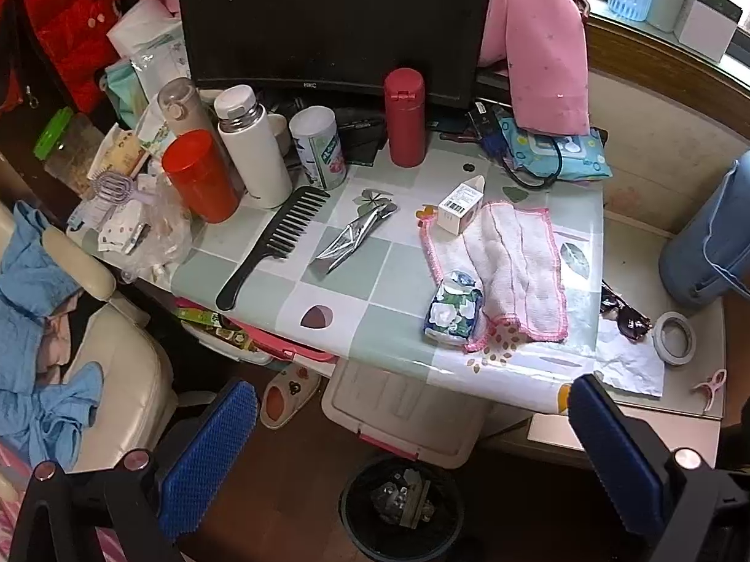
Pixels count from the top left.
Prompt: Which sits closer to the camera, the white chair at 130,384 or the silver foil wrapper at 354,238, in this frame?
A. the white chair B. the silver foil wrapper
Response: B

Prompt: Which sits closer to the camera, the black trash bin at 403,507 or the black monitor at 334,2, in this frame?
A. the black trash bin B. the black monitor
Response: B

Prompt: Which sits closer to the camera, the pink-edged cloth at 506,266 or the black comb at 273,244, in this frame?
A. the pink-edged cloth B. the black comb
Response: A

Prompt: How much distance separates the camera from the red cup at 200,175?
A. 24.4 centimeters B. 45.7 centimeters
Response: B

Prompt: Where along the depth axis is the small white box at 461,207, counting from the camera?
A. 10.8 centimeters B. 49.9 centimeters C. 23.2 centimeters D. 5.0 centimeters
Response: B

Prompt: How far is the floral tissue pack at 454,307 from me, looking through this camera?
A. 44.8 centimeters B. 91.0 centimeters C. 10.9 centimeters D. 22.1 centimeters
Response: A

